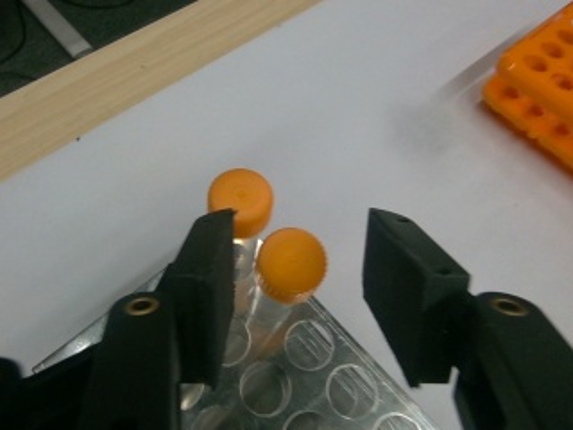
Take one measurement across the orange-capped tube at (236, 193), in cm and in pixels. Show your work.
Actual size: about 2.2 cm
Opposite edges: (218, 175), (266, 223)
Size in pixels = sqrt((266 - 218)^2 + (223 - 175)^2) = 68 px
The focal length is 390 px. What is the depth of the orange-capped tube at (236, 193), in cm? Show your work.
Distance = focal length * actual size / size in pixels = 390 * 2.2 / 68 = 12.6 cm
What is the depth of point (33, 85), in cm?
33.3
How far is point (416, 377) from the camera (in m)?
0.078
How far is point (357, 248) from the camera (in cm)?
25.4
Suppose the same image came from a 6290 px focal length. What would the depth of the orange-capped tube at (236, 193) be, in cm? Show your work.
Distance = focal length * actual size / size in pixels = 6290 * 2.2 / 68 = 203.5 cm
